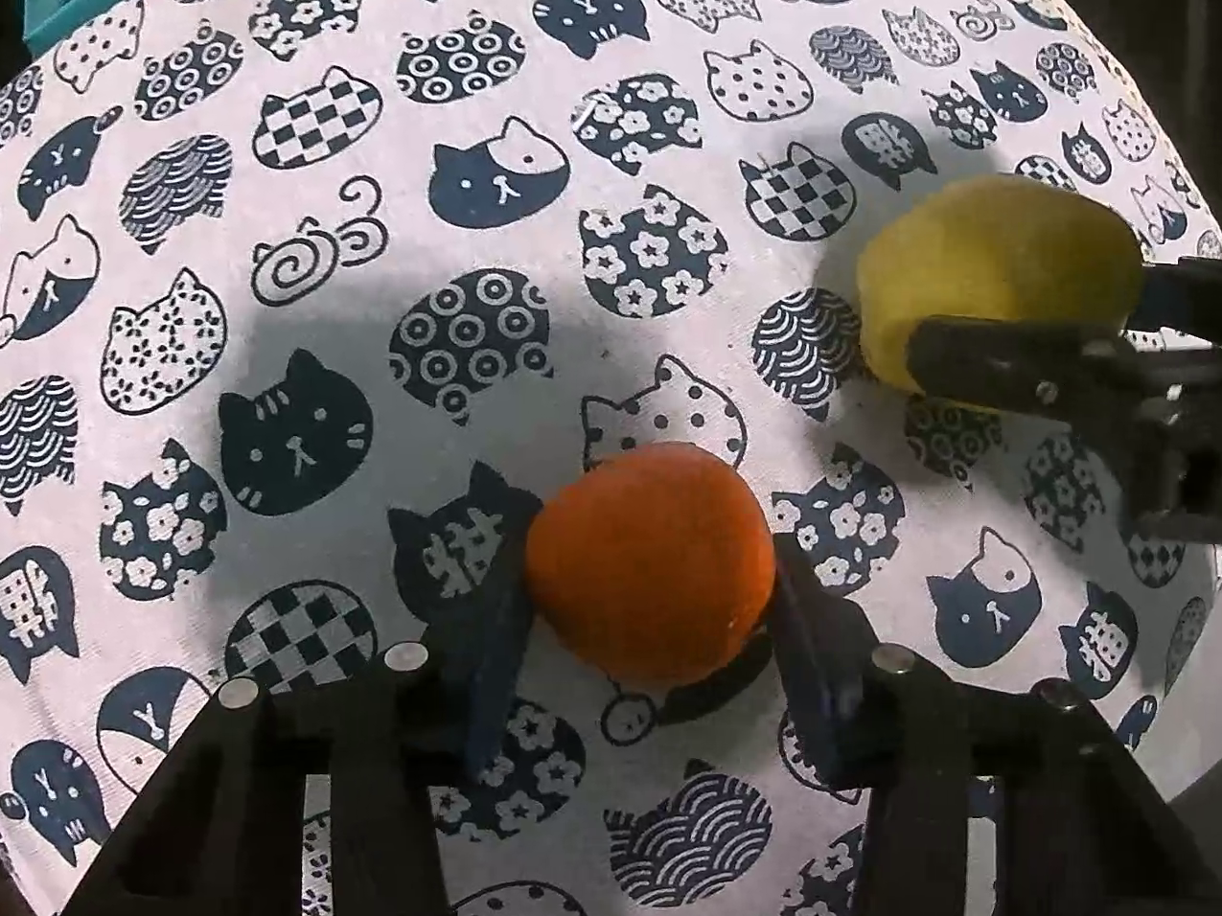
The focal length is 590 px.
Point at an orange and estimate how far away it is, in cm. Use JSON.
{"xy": [652, 561], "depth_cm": 9.0}
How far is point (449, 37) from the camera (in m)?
0.155
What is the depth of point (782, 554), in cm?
10.7
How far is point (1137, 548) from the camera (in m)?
0.147
